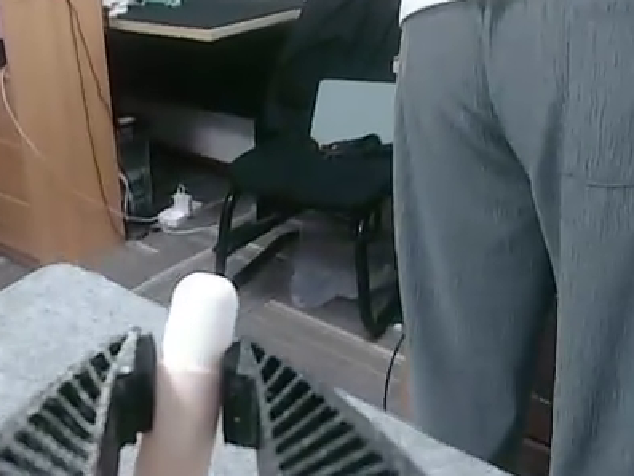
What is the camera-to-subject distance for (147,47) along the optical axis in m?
2.410

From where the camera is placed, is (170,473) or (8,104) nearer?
(170,473)

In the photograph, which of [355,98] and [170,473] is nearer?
[170,473]

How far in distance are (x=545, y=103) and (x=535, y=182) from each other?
0.072 metres

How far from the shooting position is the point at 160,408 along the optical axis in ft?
0.422

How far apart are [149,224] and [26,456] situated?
2.197 meters

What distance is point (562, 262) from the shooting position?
650 millimetres

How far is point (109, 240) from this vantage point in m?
2.138

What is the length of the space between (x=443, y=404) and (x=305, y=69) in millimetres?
1054

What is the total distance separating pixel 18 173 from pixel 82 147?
0.611ft

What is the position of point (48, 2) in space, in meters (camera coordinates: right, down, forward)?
(-0.654, -0.575, 1.728)

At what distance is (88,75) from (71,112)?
0.111 metres

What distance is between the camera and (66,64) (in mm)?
1817

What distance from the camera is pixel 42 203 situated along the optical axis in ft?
6.201

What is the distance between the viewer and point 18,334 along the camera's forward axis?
0.541 m

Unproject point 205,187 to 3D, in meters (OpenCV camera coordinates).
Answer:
(-0.394, -0.178, 2.516)

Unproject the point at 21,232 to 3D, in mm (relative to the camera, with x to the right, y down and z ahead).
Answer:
(-828, -16, 1965)

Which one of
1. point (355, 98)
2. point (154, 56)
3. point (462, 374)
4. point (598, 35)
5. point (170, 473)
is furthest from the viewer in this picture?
point (154, 56)

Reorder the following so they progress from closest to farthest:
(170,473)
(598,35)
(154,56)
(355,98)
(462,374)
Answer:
(170,473)
(598,35)
(462,374)
(355,98)
(154,56)

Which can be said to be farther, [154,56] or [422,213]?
[154,56]

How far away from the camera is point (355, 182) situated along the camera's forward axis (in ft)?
5.224

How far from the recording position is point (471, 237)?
0.718 metres

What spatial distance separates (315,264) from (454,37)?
1378 millimetres
